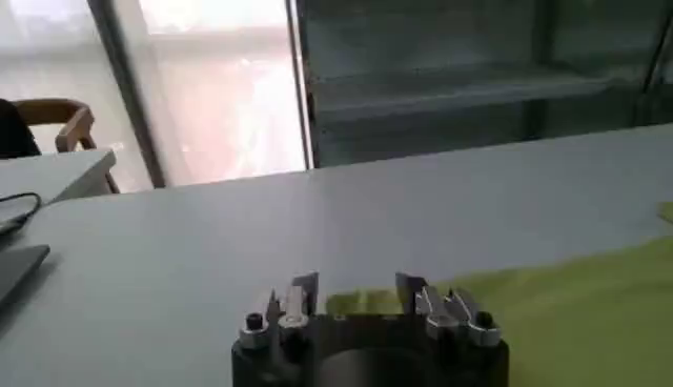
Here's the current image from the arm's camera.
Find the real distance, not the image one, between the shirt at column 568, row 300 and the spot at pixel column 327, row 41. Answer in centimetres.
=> Around 118.9 centimetres.
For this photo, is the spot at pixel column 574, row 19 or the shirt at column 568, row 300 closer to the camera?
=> The shirt at column 568, row 300.
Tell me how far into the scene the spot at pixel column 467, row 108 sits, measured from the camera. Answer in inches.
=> Around 54.3 inches.
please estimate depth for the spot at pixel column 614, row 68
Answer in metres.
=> Around 1.070 metres.
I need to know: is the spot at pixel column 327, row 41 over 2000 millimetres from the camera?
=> No.
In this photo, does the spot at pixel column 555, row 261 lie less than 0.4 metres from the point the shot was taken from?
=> Yes.
